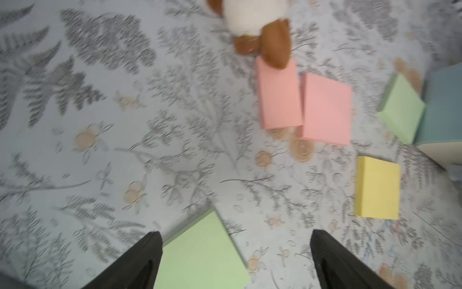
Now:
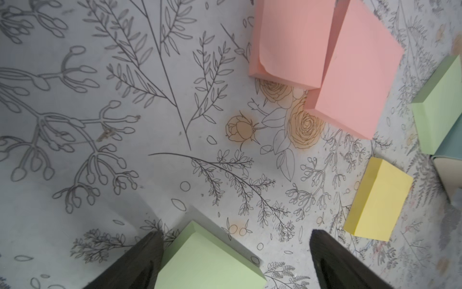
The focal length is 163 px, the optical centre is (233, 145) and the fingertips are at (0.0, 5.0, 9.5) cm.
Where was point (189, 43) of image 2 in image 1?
[230, 123]
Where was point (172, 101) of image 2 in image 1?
[227, 152]
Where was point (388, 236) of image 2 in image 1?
[396, 215]
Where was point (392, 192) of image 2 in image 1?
[384, 179]
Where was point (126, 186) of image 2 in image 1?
[212, 201]
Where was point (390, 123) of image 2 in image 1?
[364, 130]
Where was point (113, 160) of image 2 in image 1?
[205, 188]
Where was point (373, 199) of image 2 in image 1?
[368, 187]
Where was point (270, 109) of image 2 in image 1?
[277, 143]
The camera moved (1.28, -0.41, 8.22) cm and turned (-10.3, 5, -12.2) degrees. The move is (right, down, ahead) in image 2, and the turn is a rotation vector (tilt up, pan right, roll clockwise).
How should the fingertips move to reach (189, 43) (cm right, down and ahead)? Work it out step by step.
In image 1: (230, 123)
Lens distortion: small
With the camera's turn undone = (230, 123) rotated by (10.3, -5, 12.2) degrees = (224, 90)
Parallax in y = 90 - 43 = 47 px
Pixels from centre = 90 - 145 = -55 px
Depth = (focal length * move down - pixels from centre * move ahead) / parallax = (163 * (-0.41) - (-55) * 8.22) / 47 = (-66.83 - (-452.1)) / 47 = 385.27 / 47 = 8.2 cm
Right of the camera: about -2.2 cm
Down from the camera: about -4.8 cm
Offset = (right, down, depth) - fingertips = (-2.2, -4.8, 8.2) - (0.0, 5.0, 9.5) = (-2.2, -9.8, -1.3) cm
If I closed now, would that point be between the fingertips? no
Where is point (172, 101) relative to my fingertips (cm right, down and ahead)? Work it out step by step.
In image 1: (227, 152)
Lens distortion: small
With the camera's turn undone = (227, 152) rotated by (10.3, -5, 12.2) degrees = (214, 120)
Parallax in x = 214 - 172 = 42 px
Pixels from centre = 214 - 233 = -19 px
Depth = (focal length * move right - pixels from centre * move ahead) / parallax = (163 * 1.28 - (-19) * 8.22) / 42 = (208.64 - (-156.18)) / 42 = 364.82 / 42 = 8.7 cm
Right of the camera: about -3.3 cm
Down from the camera: about -2.2 cm
Offset = (right, down, depth) - fingertips = (-3.3, -2.2, 8.7) - (0.0, 5.0, 9.5) = (-3.3, -7.2, -0.8) cm
If I closed now, would that point be between the fingertips? no
